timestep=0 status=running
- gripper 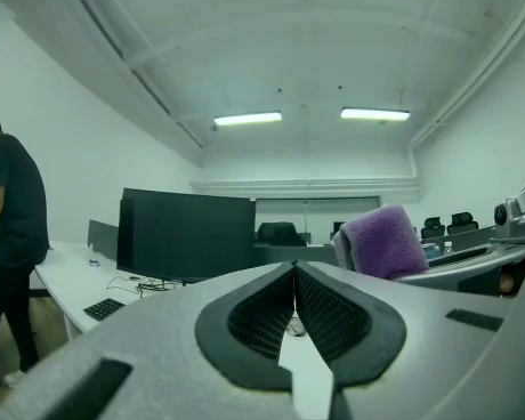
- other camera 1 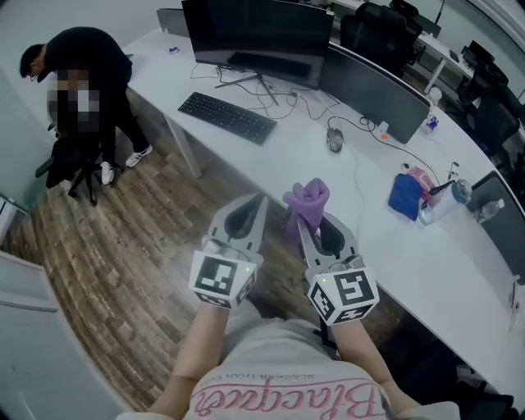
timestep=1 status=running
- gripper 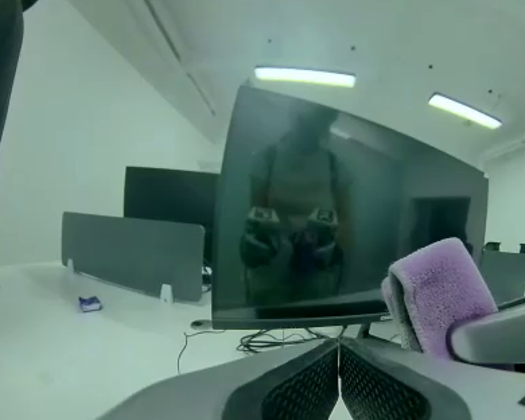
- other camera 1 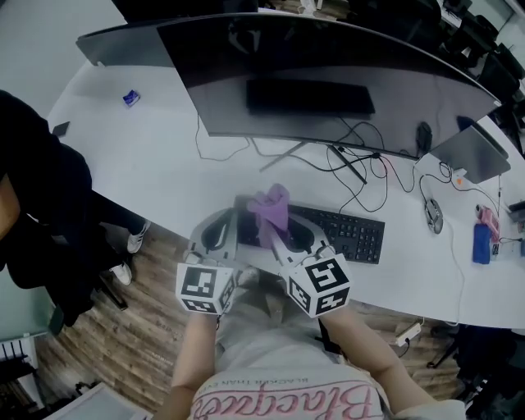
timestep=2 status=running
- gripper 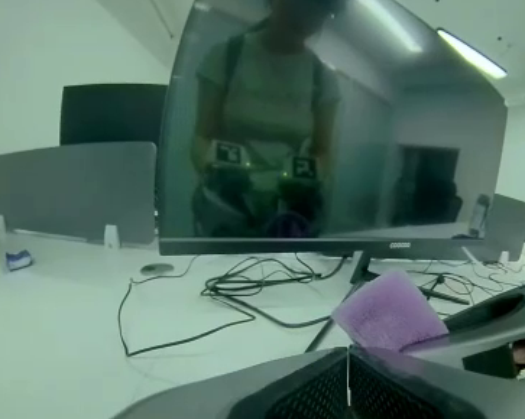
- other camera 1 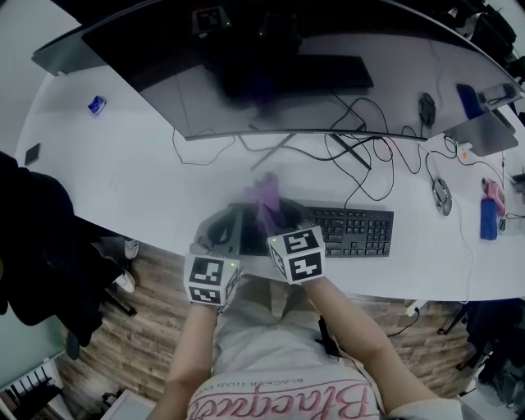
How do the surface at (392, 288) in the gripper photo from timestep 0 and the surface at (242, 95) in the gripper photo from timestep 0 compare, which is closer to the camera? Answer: the surface at (392, 288) in the gripper photo from timestep 0
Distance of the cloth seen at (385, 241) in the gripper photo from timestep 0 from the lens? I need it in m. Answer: 0.10 m
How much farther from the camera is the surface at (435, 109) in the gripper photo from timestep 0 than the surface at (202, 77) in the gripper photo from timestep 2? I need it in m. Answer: 1.69 m
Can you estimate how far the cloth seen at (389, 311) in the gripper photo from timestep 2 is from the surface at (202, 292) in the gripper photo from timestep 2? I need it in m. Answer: 0.31 m
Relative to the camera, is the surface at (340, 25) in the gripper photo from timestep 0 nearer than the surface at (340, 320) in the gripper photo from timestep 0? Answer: nope
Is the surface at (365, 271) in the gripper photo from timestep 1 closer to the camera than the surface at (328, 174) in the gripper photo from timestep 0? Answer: yep
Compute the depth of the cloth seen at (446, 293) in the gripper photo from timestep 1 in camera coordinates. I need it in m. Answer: 0.08 m
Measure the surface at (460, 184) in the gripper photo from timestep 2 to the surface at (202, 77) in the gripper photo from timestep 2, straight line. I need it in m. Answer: 0.42 m
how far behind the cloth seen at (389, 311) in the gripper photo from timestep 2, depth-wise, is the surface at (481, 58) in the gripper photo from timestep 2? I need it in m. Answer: 1.36 m
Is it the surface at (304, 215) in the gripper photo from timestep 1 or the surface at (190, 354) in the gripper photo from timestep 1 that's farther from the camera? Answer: the surface at (190, 354) in the gripper photo from timestep 1
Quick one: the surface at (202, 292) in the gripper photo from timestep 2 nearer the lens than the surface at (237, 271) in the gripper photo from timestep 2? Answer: yep
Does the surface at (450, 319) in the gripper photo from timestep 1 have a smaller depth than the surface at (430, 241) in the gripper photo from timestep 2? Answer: yep
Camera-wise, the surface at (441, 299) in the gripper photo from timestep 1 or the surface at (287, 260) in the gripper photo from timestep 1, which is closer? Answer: the surface at (441, 299) in the gripper photo from timestep 1
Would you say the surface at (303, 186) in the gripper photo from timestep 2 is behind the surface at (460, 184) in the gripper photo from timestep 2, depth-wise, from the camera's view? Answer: nope
